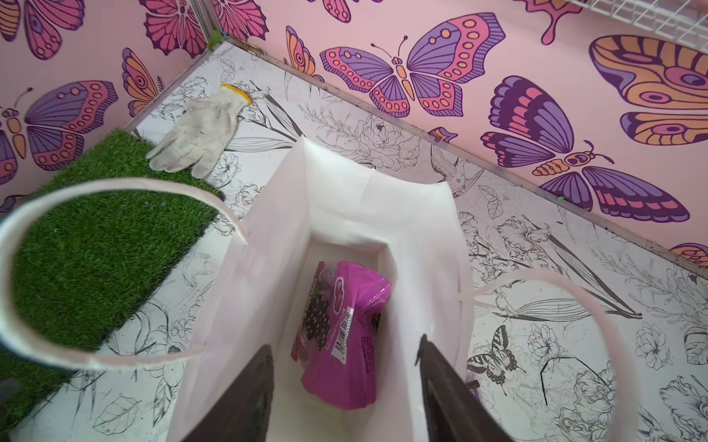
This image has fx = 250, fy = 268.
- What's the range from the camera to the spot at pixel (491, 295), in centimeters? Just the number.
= 42.5
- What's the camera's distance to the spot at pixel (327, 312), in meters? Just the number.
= 0.297
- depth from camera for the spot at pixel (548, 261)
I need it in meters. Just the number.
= 0.452
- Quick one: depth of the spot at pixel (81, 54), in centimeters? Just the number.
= 40.8
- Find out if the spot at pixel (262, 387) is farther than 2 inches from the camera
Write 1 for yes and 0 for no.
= 1
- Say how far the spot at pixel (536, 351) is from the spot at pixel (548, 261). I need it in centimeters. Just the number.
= 14.3
